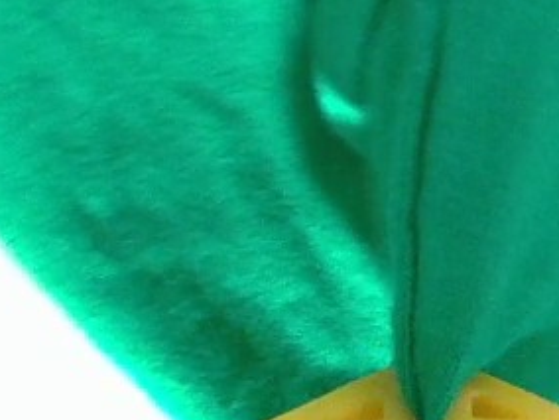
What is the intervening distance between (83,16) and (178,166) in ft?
0.09

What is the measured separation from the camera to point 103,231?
123 millimetres

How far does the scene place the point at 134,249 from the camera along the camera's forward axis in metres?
0.12

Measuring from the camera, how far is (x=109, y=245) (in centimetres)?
12.4

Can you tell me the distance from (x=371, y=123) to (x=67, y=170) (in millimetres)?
46

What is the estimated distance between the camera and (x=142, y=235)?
12.6 cm

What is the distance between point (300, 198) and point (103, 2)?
0.04 m

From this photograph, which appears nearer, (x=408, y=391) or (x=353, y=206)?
(x=408, y=391)

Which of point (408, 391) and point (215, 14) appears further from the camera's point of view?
point (215, 14)

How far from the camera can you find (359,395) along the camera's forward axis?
85 millimetres

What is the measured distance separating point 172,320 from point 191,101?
0.04m

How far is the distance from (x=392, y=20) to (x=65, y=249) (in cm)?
6.1

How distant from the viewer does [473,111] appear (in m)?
0.12

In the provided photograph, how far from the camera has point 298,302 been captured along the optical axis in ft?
0.45

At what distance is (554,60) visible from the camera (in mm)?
126

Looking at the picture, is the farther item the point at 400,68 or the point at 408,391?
the point at 400,68

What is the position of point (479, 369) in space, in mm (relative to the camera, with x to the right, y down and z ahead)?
(23, 18, 89)

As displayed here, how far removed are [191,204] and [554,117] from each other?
62 millimetres

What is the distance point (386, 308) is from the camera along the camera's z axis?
0.473 ft

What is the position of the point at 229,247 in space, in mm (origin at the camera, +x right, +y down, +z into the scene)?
(-8, 6, 132)

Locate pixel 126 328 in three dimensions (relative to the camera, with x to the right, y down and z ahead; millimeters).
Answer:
(-23, 18, 127)
